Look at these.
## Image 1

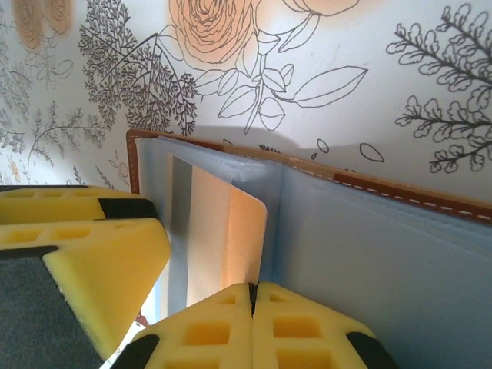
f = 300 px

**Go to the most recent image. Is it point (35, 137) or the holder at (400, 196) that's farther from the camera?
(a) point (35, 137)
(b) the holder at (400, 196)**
(a)

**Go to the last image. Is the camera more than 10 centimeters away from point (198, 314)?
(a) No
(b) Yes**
(a)

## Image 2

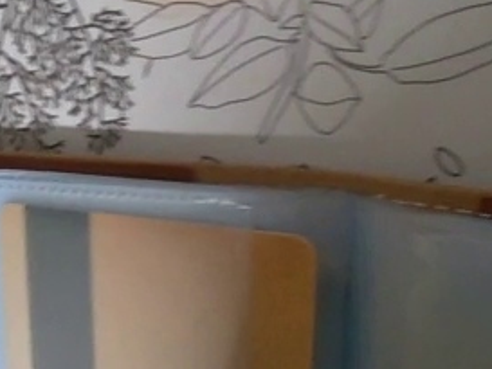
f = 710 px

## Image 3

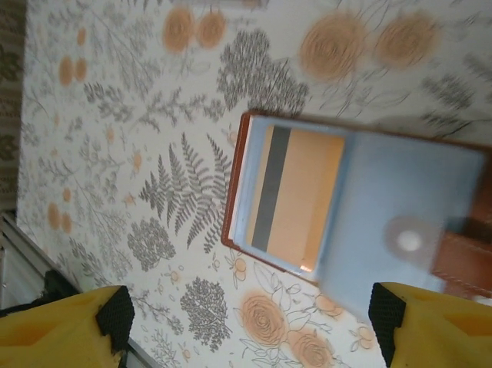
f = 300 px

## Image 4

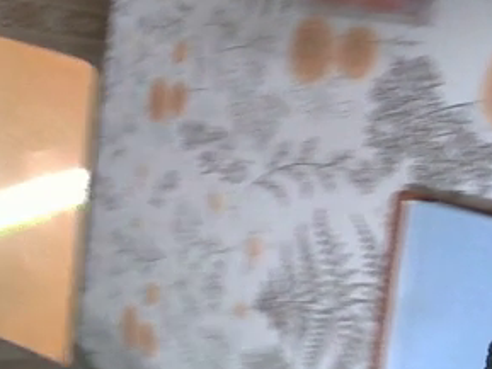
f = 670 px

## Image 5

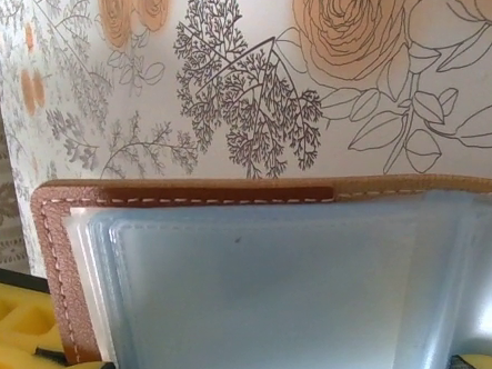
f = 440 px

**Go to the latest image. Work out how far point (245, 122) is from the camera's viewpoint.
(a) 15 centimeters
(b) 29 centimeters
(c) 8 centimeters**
(a)

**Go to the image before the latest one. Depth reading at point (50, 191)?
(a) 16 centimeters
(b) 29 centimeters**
(a)

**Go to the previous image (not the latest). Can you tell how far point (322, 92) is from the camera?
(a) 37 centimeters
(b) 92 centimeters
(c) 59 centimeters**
(a)

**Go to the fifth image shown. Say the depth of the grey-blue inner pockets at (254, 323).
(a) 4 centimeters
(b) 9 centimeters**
(b)

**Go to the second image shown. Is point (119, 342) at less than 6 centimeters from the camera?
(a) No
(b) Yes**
(a)

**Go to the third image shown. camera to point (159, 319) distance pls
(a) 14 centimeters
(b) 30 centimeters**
(b)

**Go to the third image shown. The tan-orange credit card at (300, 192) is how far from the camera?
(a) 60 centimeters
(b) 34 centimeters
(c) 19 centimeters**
(c)

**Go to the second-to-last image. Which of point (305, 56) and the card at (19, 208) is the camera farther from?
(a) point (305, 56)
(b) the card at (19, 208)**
(a)

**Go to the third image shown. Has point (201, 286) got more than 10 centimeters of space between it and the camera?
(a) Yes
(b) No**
(a)

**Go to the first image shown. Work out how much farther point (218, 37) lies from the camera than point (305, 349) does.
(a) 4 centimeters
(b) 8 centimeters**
(a)

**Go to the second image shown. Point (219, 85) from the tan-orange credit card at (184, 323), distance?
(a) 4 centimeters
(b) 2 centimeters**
(a)

